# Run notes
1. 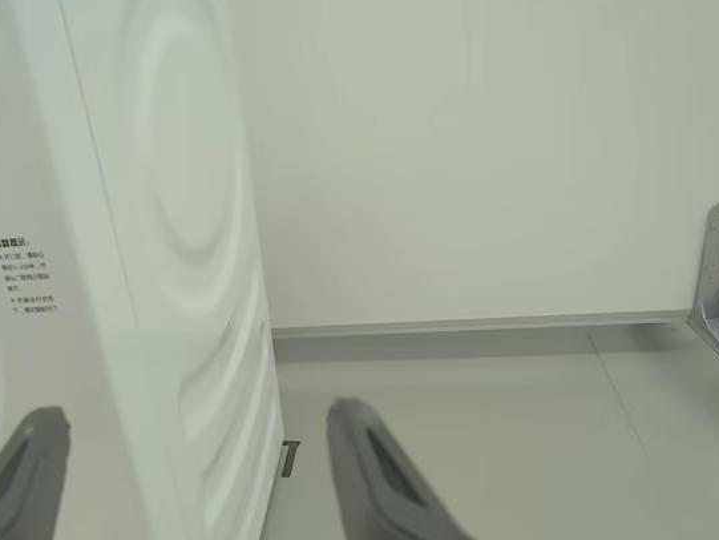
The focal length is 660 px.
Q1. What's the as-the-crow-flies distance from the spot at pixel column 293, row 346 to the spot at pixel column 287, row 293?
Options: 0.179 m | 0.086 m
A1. 0.179 m

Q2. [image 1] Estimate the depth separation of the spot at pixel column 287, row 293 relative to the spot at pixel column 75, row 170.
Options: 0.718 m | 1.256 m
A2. 0.718 m

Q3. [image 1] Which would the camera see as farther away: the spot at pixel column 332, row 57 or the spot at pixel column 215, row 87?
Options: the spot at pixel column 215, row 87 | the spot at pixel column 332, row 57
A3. the spot at pixel column 332, row 57

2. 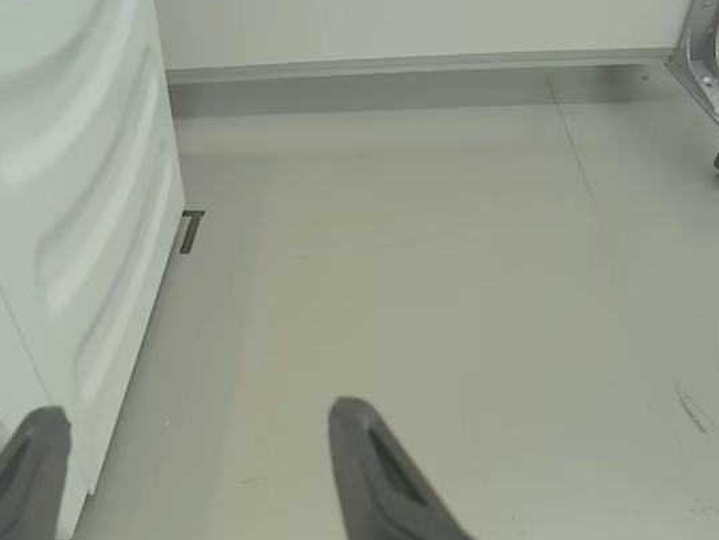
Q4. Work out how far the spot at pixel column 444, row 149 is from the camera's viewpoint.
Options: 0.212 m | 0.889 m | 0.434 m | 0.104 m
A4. 0.889 m

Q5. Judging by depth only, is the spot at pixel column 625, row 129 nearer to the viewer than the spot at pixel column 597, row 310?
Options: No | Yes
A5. No

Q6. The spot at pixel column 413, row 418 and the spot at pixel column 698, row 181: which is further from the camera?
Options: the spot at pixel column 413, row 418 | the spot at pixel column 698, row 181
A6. the spot at pixel column 698, row 181

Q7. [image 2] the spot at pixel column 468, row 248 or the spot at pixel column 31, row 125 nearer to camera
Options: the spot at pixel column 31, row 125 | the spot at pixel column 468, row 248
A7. the spot at pixel column 31, row 125

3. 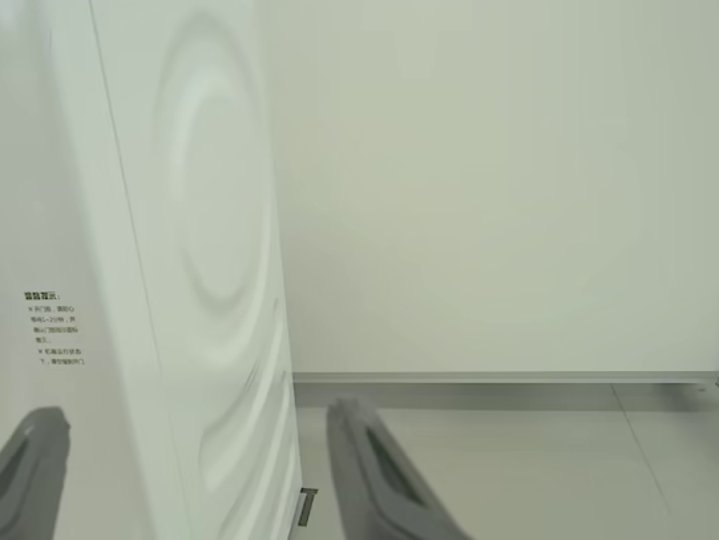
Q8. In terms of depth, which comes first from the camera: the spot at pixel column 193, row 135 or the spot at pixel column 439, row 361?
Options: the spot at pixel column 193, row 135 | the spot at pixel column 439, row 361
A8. the spot at pixel column 193, row 135

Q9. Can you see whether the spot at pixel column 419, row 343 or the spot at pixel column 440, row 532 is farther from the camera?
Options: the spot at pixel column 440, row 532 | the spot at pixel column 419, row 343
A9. the spot at pixel column 419, row 343

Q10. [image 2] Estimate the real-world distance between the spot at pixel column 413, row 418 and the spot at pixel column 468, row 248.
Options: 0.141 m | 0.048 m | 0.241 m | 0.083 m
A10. 0.241 m

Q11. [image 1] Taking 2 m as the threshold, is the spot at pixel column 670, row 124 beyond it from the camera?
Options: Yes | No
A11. No

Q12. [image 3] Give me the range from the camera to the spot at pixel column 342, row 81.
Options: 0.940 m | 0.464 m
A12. 0.940 m

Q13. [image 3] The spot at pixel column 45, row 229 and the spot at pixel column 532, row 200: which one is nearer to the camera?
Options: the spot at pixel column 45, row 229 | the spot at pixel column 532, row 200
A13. the spot at pixel column 45, row 229

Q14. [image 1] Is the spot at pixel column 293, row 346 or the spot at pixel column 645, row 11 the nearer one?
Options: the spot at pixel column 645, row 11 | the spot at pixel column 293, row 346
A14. the spot at pixel column 645, row 11

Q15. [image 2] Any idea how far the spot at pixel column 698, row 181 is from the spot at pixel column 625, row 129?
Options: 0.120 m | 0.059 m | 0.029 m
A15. 0.120 m

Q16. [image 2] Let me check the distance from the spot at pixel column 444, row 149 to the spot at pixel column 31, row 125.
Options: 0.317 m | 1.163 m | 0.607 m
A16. 0.607 m

